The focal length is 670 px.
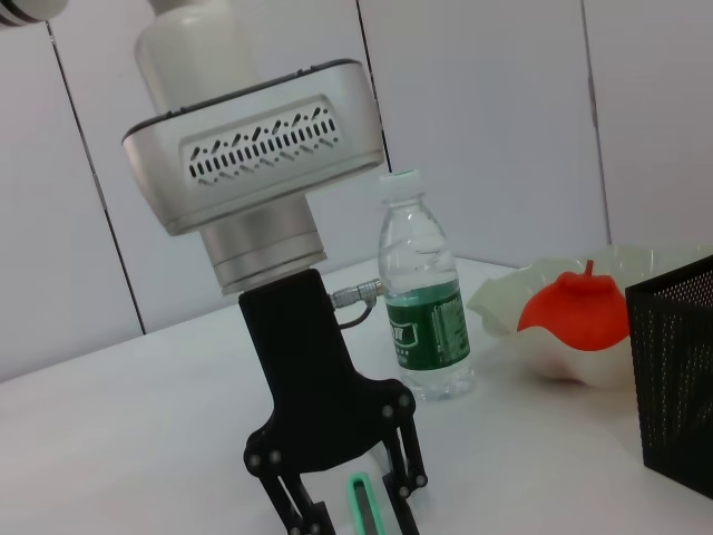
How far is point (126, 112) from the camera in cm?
84.0

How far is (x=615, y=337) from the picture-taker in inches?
18.90

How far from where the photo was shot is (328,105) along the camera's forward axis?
295mm

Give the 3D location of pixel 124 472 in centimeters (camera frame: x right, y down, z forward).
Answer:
(-18.4, 15.5, 52.1)

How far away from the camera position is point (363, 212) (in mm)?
1002

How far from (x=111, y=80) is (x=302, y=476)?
1.918 feet

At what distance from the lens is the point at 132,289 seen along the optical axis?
87.5cm

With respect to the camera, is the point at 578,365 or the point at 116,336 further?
the point at 116,336

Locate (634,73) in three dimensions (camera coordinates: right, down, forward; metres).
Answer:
(0.237, -0.172, 0.598)

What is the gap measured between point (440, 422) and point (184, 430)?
222 millimetres

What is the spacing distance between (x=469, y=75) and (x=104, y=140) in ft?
1.477

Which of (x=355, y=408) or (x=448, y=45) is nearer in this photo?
(x=355, y=408)

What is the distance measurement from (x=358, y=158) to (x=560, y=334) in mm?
260

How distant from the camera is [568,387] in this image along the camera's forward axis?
19.94 inches

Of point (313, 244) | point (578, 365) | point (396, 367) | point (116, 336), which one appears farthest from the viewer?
point (116, 336)

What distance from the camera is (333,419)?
0.330 metres

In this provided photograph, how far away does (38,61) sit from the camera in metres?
0.790

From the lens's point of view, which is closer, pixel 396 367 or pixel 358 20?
pixel 396 367

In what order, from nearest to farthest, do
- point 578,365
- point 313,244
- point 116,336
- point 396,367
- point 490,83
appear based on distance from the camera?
point 313,244, point 578,365, point 396,367, point 490,83, point 116,336

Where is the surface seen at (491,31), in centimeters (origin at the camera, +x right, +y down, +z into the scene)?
(13.9, -25.9, 74.0)

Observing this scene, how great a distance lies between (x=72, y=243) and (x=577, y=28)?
24.58 inches

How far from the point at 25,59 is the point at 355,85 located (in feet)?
2.088

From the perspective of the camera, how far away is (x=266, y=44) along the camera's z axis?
898mm
